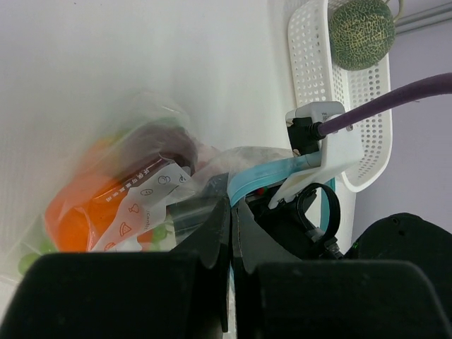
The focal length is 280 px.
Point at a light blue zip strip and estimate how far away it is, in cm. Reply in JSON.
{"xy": [261, 176], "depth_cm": 16.5}
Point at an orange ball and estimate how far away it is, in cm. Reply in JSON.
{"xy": [74, 219], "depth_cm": 22.1}
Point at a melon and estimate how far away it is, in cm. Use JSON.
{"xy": [361, 32], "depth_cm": 45.3}
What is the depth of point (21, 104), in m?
0.234
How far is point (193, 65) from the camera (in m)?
0.346
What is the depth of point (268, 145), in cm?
45.0
